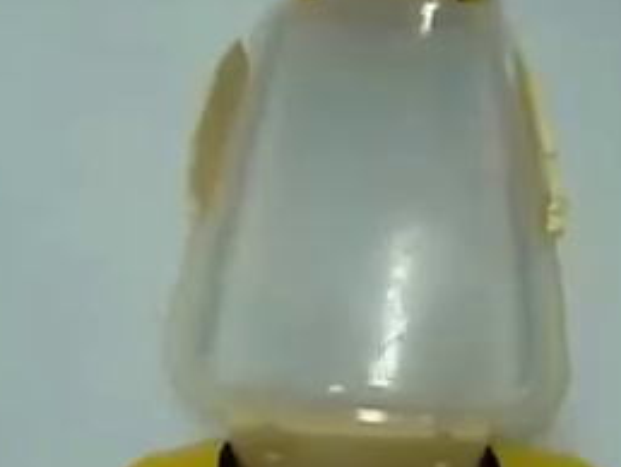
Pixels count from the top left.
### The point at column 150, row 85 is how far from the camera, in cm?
20.5

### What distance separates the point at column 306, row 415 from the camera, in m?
0.123

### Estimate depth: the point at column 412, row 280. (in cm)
14.5

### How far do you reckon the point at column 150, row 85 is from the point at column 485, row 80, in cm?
13.8

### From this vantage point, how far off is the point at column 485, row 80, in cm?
18.3

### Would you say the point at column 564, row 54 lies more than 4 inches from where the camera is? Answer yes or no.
yes

